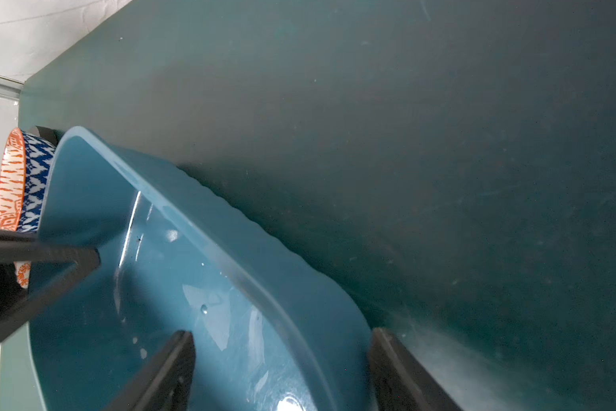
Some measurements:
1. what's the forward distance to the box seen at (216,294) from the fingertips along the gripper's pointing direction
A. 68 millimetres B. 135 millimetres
A. 68 millimetres
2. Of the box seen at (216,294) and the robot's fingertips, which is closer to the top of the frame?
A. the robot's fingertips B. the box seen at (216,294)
B. the box seen at (216,294)
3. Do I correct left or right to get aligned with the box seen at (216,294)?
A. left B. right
A. left
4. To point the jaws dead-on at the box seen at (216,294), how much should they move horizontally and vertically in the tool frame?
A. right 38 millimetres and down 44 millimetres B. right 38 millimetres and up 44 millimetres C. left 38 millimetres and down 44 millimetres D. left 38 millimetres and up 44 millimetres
C. left 38 millimetres and down 44 millimetres
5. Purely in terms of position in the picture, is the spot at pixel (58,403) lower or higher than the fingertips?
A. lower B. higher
A. lower
